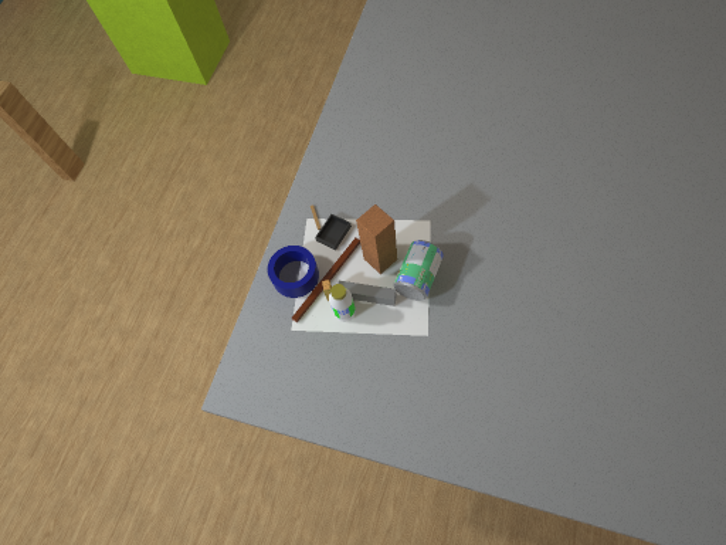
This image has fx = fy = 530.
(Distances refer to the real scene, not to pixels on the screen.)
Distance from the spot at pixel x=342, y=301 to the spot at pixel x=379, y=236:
15 cm
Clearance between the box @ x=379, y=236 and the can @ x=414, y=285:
2 cm
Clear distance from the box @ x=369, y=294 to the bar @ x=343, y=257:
3 cm
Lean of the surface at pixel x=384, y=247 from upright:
0 degrees
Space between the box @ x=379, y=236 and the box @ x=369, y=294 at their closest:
4 cm
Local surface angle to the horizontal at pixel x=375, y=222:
0 degrees
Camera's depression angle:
64 degrees
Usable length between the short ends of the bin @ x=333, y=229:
6 cm
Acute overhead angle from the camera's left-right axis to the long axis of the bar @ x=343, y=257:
54 degrees
